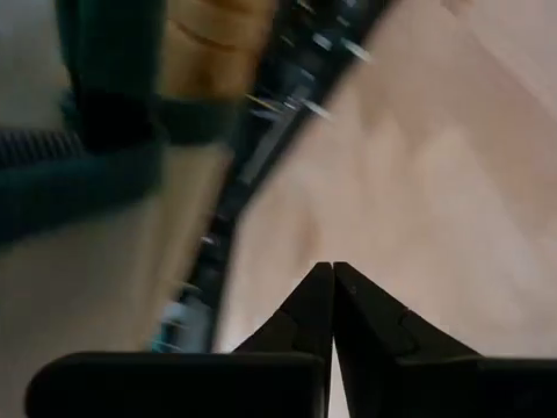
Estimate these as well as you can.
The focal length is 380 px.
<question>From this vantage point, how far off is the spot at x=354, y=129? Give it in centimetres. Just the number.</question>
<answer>45.3</answer>
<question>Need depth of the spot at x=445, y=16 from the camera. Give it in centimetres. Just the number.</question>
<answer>36.6</answer>
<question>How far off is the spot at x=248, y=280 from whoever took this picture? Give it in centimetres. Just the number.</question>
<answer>57.7</answer>
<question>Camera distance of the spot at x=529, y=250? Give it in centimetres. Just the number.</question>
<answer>18.6</answer>
